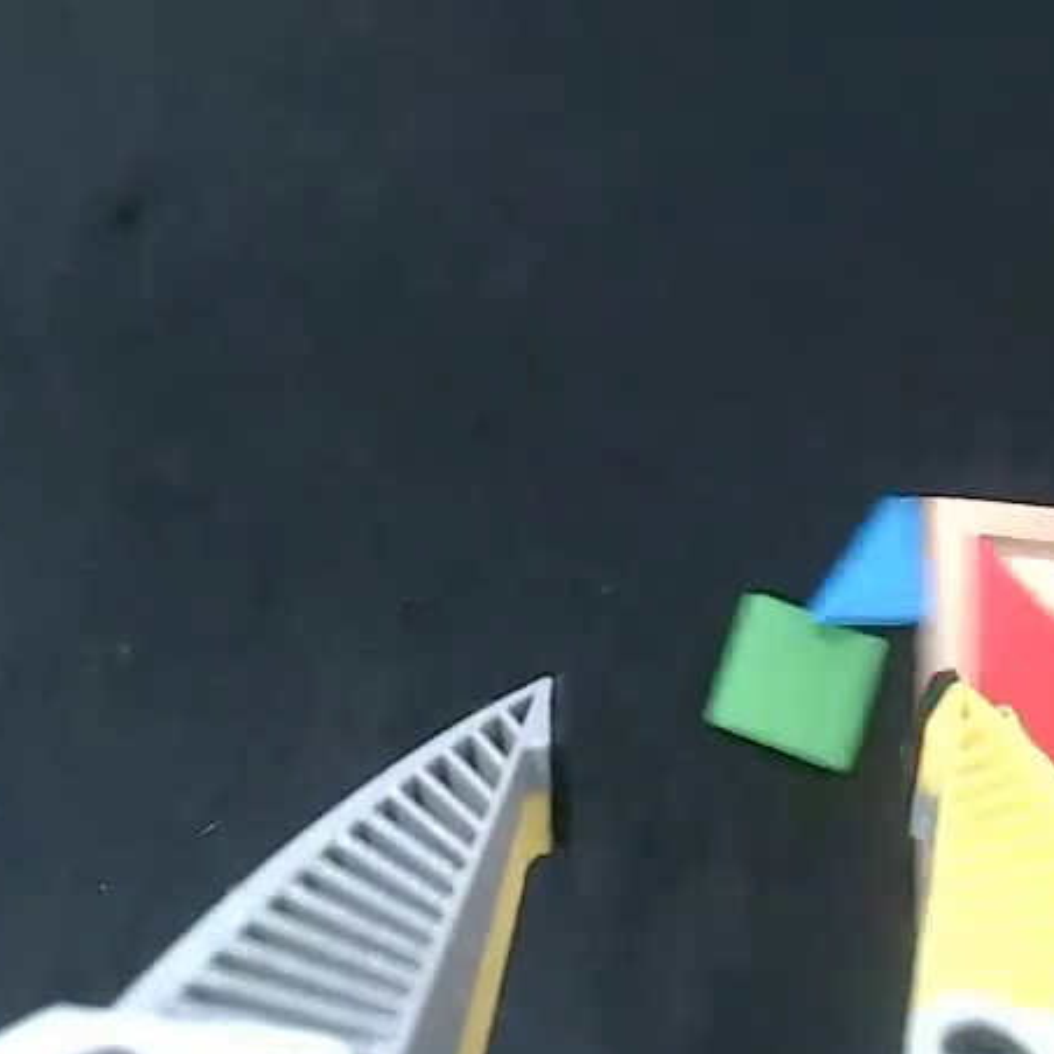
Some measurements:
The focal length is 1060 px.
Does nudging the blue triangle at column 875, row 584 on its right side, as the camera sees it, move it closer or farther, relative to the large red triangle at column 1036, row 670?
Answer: farther
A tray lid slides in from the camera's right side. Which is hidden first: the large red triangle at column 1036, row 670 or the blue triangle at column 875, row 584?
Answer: the large red triangle
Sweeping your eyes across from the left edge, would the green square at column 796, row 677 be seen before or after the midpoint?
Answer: after
